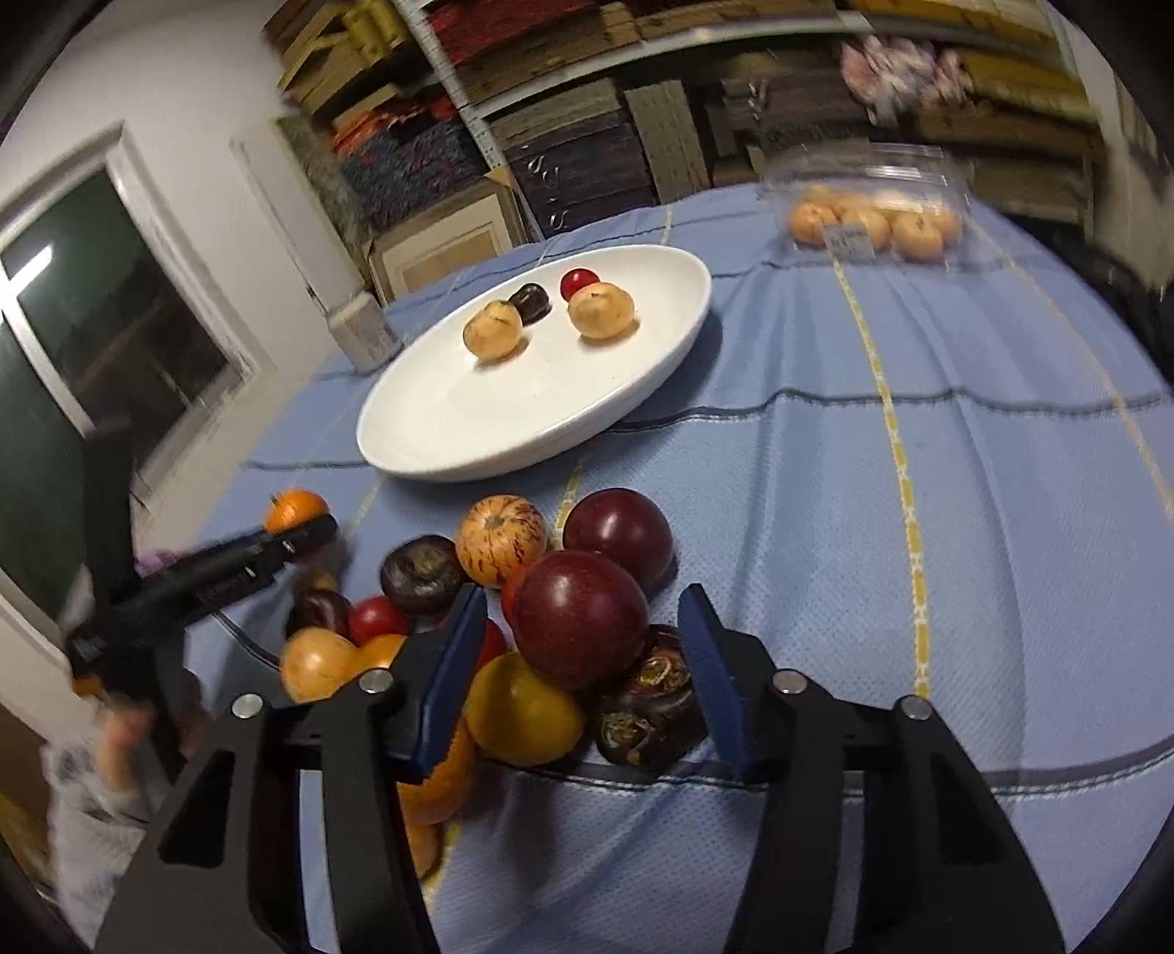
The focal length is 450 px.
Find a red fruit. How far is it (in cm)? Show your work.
Pixel: (580, 610)
Opposite edges: (514, 620), (647, 620)
Span in pixels = 647 − 514 = 133 px
Real span ≈ 3.7 cm
Distance = focal length × real span ÷ span in pixels = 450 × 3.7 ÷ 133 = 12.5 cm
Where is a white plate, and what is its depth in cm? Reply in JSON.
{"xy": [446, 419], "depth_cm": 30.8}
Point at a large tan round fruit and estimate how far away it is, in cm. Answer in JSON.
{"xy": [315, 657], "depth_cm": 15.5}
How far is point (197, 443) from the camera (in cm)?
100.7
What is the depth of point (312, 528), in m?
0.223
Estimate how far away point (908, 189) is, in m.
0.214
